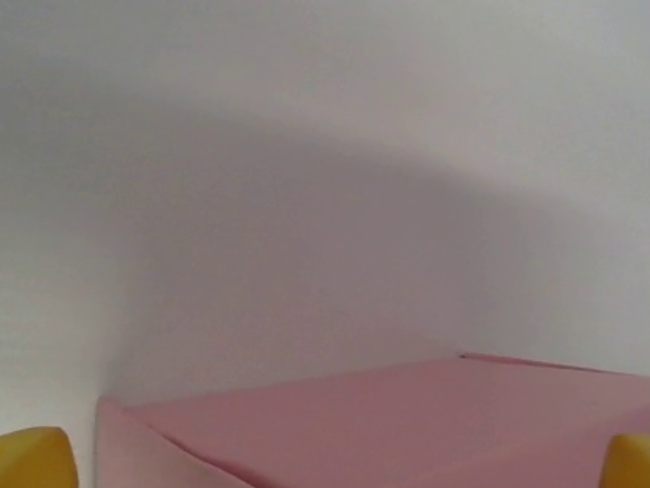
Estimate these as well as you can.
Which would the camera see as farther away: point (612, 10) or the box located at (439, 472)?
I think point (612, 10).

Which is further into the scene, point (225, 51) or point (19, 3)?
The farther one is point (225, 51).

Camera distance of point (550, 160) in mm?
290 mm or so.

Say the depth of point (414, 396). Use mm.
Its depth is about 184 mm.

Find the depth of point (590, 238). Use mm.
That's 315 mm.

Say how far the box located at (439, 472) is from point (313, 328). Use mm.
Approximately 100 mm.

